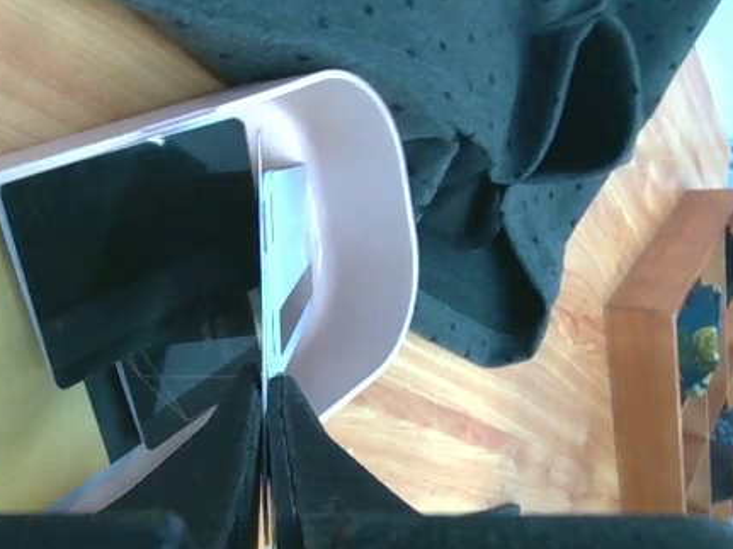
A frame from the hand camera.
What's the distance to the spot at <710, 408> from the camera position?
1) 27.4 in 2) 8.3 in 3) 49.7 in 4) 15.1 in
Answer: 1
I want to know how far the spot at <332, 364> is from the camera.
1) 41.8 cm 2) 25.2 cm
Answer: 2
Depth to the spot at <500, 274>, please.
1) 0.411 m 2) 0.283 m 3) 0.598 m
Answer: 1
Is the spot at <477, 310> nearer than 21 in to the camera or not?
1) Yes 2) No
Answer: 1
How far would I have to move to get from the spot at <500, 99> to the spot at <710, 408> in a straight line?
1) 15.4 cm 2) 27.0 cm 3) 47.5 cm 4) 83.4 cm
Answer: 3
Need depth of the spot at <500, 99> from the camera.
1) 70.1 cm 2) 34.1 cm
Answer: 2
